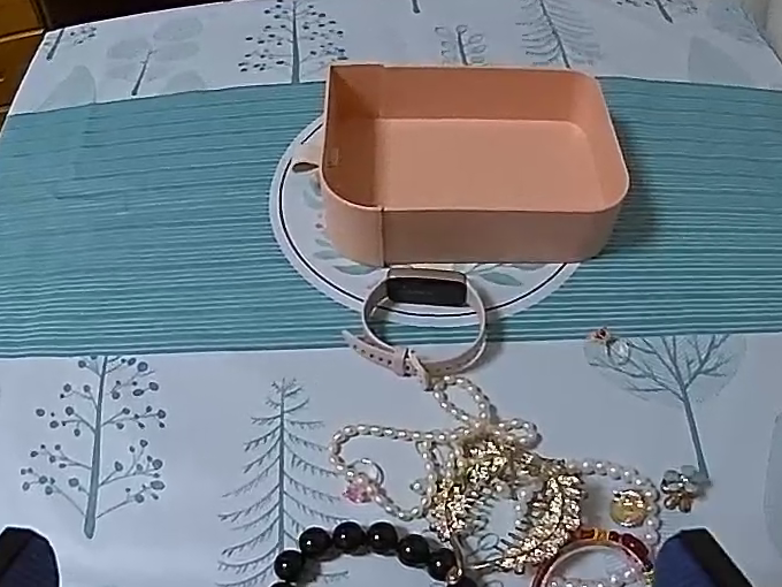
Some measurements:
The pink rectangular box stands 1.9 inches high.
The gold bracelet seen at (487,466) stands 1.0 inches high.
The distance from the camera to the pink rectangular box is 17.4 inches.
